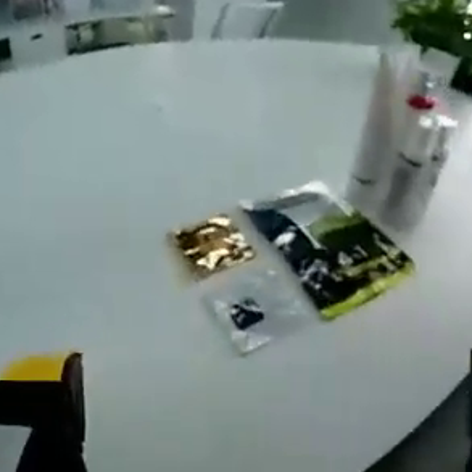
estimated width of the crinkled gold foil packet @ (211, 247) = 6.1 cm
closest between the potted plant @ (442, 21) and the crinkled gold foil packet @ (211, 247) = the crinkled gold foil packet
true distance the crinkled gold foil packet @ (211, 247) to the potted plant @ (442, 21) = 104.2 cm
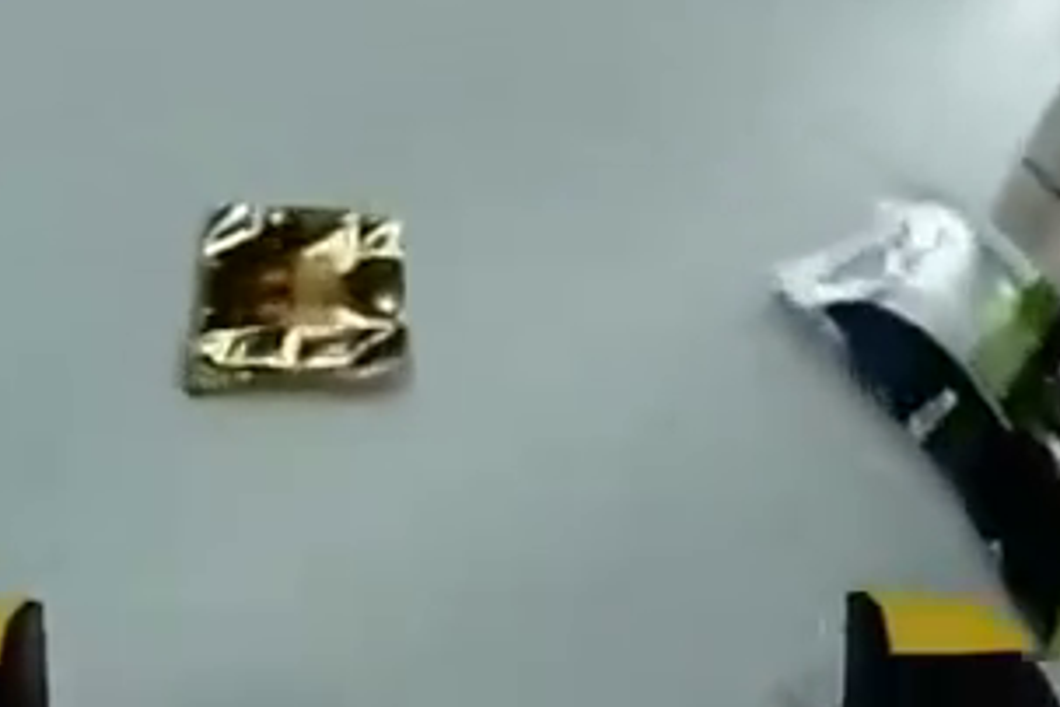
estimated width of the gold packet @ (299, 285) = 6.1 cm
